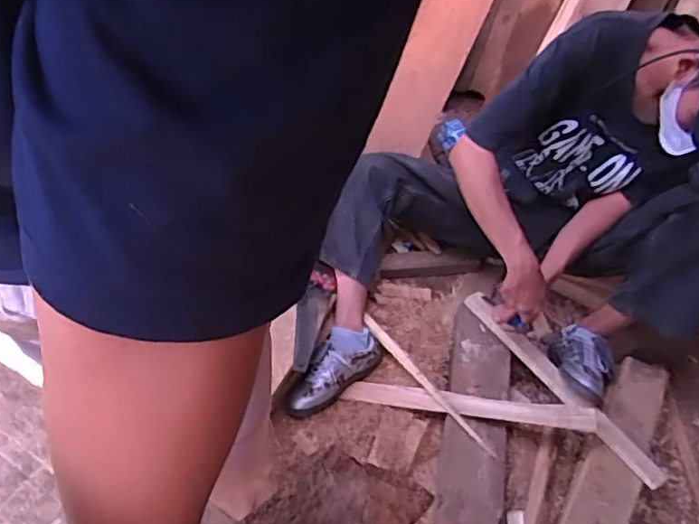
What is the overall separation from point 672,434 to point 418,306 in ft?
1.908

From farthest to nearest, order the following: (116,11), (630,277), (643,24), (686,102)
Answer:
(630,277)
(643,24)
(686,102)
(116,11)

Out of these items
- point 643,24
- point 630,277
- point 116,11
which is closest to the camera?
point 116,11

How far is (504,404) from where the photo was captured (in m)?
1.265

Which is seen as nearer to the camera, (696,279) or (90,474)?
(90,474)

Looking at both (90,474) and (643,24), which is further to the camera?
(643,24)

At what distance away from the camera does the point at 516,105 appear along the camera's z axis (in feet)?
4.109

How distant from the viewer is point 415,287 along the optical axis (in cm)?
156.7

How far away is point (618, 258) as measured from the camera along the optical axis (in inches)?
54.02

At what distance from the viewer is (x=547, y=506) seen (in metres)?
1.190

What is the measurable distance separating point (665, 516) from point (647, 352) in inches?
16.18

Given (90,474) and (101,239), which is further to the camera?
(90,474)

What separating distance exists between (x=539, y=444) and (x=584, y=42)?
77.6 centimetres

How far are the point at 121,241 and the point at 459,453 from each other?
116.4 centimetres

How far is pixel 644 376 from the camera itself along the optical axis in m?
1.387

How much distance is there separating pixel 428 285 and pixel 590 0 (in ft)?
2.488

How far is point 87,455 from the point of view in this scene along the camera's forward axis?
23.8cm

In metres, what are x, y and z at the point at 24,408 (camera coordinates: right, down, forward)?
(-0.312, 0.142, 0.505)

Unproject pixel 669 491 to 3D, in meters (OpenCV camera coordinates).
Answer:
(0.601, 0.457, 1.282)

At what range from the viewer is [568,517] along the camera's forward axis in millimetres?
1163

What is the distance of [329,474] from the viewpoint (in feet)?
1.630

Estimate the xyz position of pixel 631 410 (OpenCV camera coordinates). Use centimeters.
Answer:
(55.5, 31.2, 133.9)

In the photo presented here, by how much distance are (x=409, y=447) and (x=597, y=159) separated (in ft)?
2.416
